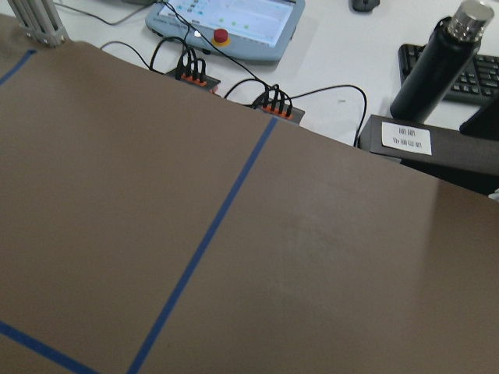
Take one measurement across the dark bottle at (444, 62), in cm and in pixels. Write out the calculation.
Physical span ≈ 6.2 cm
Edge pixels: (423, 51), (460, 72)
Span in the image = sqrt((460 - 423)^2 + (72 - 51)^2) = 43 px
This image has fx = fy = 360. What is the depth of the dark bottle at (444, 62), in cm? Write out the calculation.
Depth = focal length * physical span / span in the image = 360 * 6.2 / 43 = 51.9 cm
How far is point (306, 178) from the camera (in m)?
0.479
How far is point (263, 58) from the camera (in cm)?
67.2
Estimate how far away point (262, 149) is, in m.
0.494
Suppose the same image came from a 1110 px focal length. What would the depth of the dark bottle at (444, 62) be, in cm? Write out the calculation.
Depth = focal length * physical span / span in the image = 1110 * 6.2 / 43 = 160.0 cm
